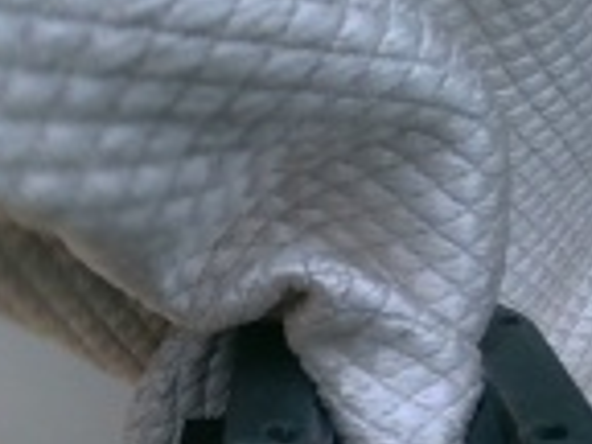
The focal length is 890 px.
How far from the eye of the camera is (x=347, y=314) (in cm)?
8.4

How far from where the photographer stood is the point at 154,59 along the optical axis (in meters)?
0.07

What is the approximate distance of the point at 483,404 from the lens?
87 millimetres

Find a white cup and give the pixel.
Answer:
(14, 400)

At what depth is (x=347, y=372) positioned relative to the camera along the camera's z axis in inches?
3.36

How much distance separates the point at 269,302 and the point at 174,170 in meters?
0.02

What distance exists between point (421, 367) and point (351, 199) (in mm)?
18

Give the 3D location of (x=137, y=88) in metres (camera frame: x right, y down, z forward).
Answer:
(-0.012, -0.010, 0.071)

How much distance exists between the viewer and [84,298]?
0.09 metres

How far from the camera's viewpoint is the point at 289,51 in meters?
0.07

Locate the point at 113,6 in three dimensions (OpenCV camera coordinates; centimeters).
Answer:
(-1.4, -1.6, 6.8)

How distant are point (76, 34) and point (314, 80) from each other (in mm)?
20

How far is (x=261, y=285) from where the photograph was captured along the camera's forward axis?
0.276ft

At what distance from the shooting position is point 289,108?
7.7 cm
